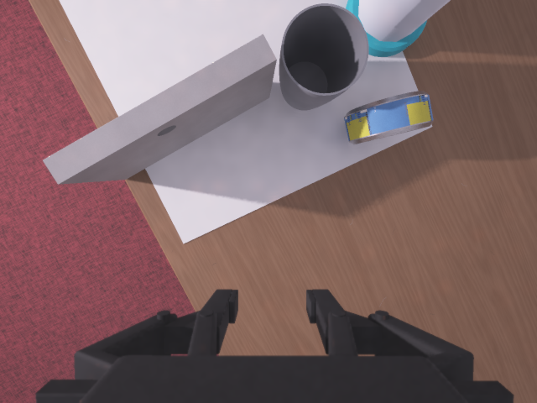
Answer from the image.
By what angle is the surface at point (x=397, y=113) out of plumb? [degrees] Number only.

79

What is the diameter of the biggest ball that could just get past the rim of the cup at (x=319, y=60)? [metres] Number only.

0.069

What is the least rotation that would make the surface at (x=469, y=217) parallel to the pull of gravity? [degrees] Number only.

90

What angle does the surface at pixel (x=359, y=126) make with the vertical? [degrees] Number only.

28

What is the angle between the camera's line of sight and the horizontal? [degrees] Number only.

84

